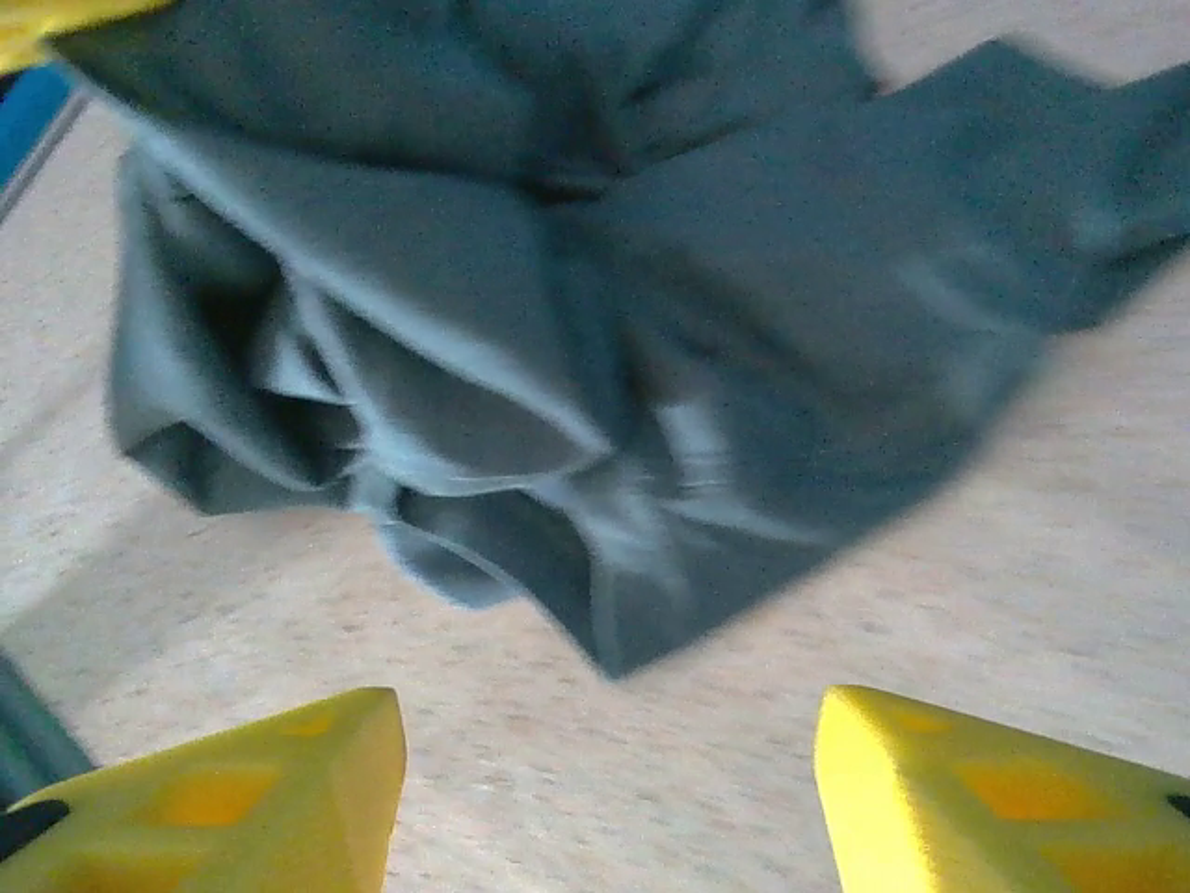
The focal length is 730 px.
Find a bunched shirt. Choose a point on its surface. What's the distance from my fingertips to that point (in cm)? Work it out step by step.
Where the fingertips would meet: pixel (608, 724), depth ≈ 9.3 cm
Bunched shirt: pixel (558, 317), depth ≈ 20.4 cm
Ahead = object depth - fingertip depth = 20.4 - 9.3 = 11.1 cm
Right of the fingertips ≈ -1.2 cm
Down from the fingertips ≈ -7.3 cm
Distance = sqrt(ahead^2 + right^2 + down^2) = sqrt(11.1^2 + (-1.2)^2 + (-7.3)^2) = 13.3 cm
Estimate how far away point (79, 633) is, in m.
0.341
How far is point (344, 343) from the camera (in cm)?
18.5
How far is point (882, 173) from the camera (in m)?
0.244
